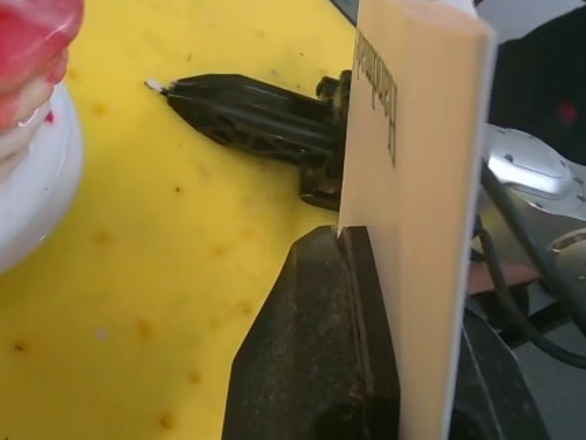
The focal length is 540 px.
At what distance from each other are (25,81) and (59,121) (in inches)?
2.01

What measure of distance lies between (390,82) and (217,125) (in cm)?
16.0

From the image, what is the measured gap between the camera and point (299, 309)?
6.7 cm

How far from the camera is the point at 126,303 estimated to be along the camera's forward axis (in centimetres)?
16.3

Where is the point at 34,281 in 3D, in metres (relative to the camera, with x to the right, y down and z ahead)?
(-0.070, 0.017, 0.150)

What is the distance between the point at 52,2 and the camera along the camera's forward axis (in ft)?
0.40

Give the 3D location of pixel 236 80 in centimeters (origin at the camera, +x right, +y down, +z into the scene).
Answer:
(-2.4, -6.0, 23.1)

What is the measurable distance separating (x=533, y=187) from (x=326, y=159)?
10.2cm

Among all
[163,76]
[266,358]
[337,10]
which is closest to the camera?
[266,358]

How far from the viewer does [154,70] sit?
0.23 m

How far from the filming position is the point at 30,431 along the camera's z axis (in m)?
0.13

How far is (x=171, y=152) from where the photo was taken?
0.682ft

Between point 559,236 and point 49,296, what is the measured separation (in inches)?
8.45

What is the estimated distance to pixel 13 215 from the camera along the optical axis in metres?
0.14

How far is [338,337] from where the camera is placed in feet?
0.21

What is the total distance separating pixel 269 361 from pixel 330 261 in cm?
1.8

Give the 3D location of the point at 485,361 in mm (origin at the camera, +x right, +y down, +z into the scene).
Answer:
(23, 17, 64)

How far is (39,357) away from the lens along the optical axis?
139mm

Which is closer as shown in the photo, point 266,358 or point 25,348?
point 266,358

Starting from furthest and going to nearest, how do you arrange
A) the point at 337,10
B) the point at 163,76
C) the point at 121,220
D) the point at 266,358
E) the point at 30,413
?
the point at 337,10 > the point at 163,76 > the point at 121,220 > the point at 30,413 > the point at 266,358

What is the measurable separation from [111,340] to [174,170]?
0.239 feet

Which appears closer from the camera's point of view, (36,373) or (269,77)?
(36,373)

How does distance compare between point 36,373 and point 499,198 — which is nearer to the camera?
point 36,373
